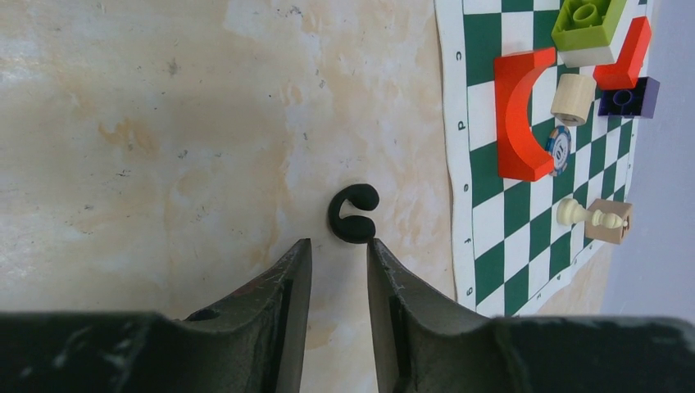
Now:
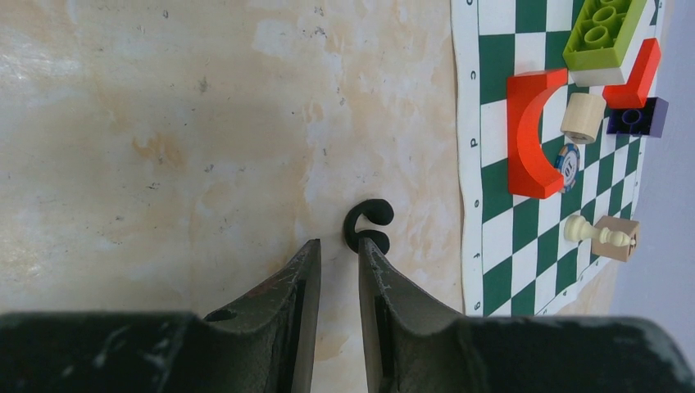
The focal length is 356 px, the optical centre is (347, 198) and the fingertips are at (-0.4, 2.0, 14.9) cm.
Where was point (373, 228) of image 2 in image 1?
[359, 213]
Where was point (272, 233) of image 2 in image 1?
[253, 221]
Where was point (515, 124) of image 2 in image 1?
[504, 105]
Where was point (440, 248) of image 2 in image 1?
[430, 233]
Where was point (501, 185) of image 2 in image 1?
[490, 168]
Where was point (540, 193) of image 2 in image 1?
[531, 176]
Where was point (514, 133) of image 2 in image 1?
[502, 116]
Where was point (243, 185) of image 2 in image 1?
[220, 171]
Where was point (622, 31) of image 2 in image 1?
[611, 9]
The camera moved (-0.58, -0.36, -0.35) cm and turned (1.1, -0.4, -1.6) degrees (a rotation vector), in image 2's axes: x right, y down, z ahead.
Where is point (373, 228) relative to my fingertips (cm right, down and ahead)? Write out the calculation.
Match in image 1: (359, 213)
Lens distortion: small
Corrected for the turn = (359, 213) rotated by (-1.1, 0.4, 1.6) degrees = (361, 220)
Parallax in x = 361 - 373 = -12 px
Pixels from centre = 361 - 347 = 14 px
Depth = (focal length × move right - pixels from centre × move ahead) / parallax = (356 × (-0.58) - 14 × (-0.35)) / (-12) = (-206.48 - (-4.9)) / (-12) = -201.58 / (-12) = 16.8 cm
Right of the camera = (x - centre x) × depth / focal length = (373 - 347) × 16.8 / 356 = 1.2 cm
Down from the camera = (y - centre y) × depth / focal length = (228 - 198) × 16.8 / 356 = 1.4 cm
From the fingertips = (right, down, depth) - fingertips = (1.2, 1.4, 16.8) - (-0.4, 2.0, 14.9) = (1.6, -0.6, 1.9) cm
Would closing now pinch that exact spot? no
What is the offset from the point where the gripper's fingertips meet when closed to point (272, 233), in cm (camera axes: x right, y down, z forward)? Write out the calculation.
Match in image 1: (253, 221)
Lens distortion: small
Corrected for the turn = (253, 221) rotated by (-1.1, 0.4, 1.6) degrees = (255, 225)
Parallax in x = 255 - 272 = -17 px
Pixels from centre = 255 - 347 = -92 px
Depth = (focal length × move right - pixels from centre × move ahead) / parallax = (356 × (-0.58) - (-92) × (-0.35)) / (-17) = (-206.48 - 32.2) / (-17) = -238.68 / (-17) = 14.0 cm
Right of the camera = (x - centre x) × depth / focal length = (272 - 347) × 14.0 / 356 = -2.9 cm
Down from the camera = (y - centre y) × depth / focal length = (233 - 198) × 14.0 / 356 = 1.4 cm
From the fingertips = (right, down, depth) - fingertips = (-2.9, 1.4, 14.0) - (-0.4, 2.0, 14.9) = (-2.5, -0.6, -0.9) cm
Would closing now pinch that exact spot? maybe
